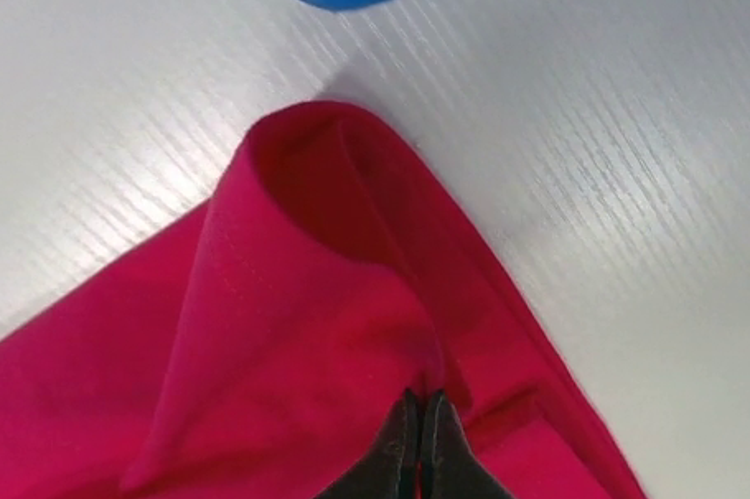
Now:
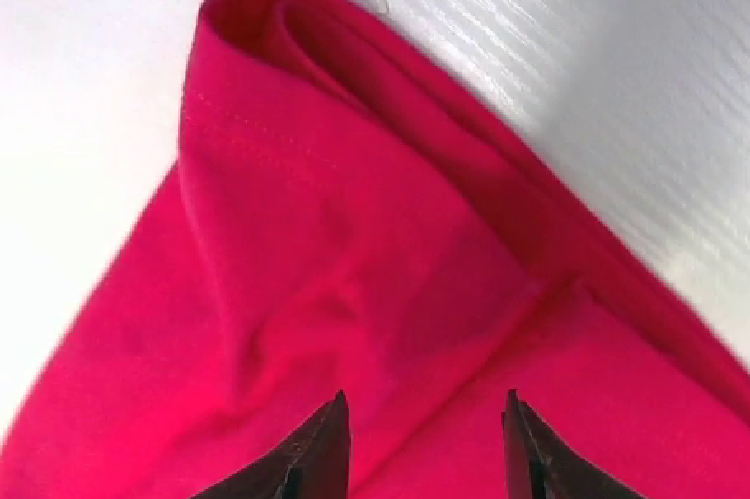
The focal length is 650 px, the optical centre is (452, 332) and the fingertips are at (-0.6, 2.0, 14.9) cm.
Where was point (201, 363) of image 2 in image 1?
[120, 440]
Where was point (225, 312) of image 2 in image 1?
[165, 403]
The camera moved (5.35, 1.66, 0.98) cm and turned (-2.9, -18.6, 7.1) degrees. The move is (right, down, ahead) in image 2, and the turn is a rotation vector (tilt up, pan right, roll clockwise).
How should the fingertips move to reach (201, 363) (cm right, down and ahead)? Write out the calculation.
Match in image 1: (120, 440)
Lens distortion: small
Corrected for the turn = (120, 440) rotated by (2.9, 18.6, -7.1) degrees = (368, 421)
Parallax in x = 368 - 201 = 167 px
Pixels from centre = 368 - 452 = -84 px
Depth = (focal length * move right - pixels from centre * move ahead) / parallax = (650 * 5.35 - (-84) * 0.98) / 167 = (3477.5 - (-82.32)) / 167 = 3559.82 / 167 = 21.3 cm
Right of the camera = (x - centre x) * depth / focal length = (201 - 452) * 21.3 / 650 = -8.2 cm
Down from the camera = (y - centre y) * depth / focal length = (363 - 332) * 21.3 / 650 = 1.0 cm
From the fingertips = (right, down, depth) - fingertips = (-8.2, 1.0, 21.3) - (-0.6, 2.0, 14.9) = (-7.6, -1.0, 6.4) cm
If I closed now, would that point be between the fingertips? no
